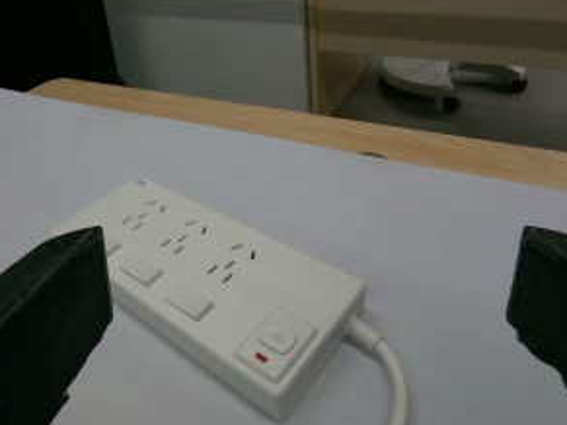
Q: If I'm looking through this camera, how far away is pixel (275,406)?
A: 366 millimeters B: 202 millimeters
A: B
Q: If I'm looking through this camera, how far away is the strip at pixel (213,287)?
A: 121 millimeters B: 251 millimeters C: 519 millimeters
A: B
Q: If I'm looking through this camera, how far away is pixel (273,18)?
A: 2120 millimeters B: 1426 millimeters
A: B
Q: If I'm looking through this camera, how far away is pixel (191,176)?
A: 387 millimeters B: 261 millimeters
A: A
Q: If I'm looking through this camera, how far away is pixel (414,170)?
A: 232 millimeters B: 371 millimeters C: 145 millimeters
A: B
Q: If I'm looking through this camera, how far away is pixel (501,71)?
A: 1301 millimeters B: 1827 millimeters C: 2563 millimeters
A: B
